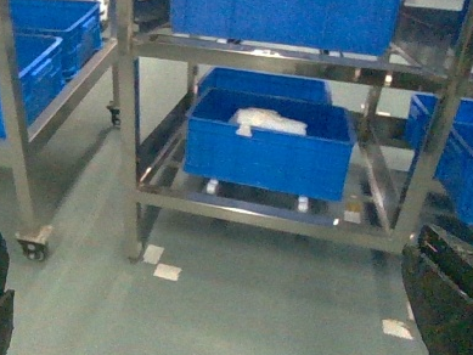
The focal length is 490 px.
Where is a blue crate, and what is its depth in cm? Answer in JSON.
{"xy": [308, 165], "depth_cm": 123.3}
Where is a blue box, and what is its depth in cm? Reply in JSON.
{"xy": [324, 5], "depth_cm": 97.6}
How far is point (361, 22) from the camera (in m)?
0.968
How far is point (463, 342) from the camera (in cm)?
8.7
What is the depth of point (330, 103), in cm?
146.2
